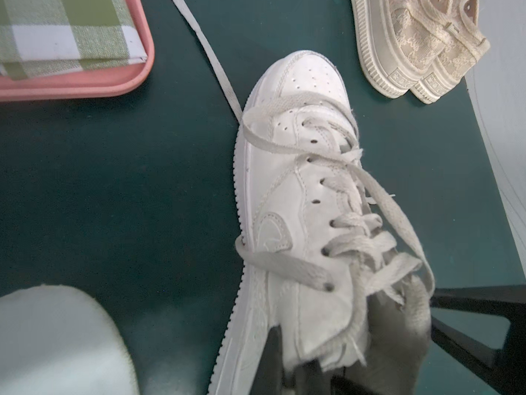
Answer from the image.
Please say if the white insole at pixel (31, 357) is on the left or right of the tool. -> Left
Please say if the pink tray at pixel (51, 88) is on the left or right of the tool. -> Left
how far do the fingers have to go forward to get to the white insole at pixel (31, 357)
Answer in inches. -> About 0.3 inches
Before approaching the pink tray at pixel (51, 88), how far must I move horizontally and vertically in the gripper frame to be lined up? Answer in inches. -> Left by 4.8 inches / up by 3.2 inches
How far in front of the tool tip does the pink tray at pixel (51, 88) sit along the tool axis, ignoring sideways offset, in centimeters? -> About 7.5 centimeters
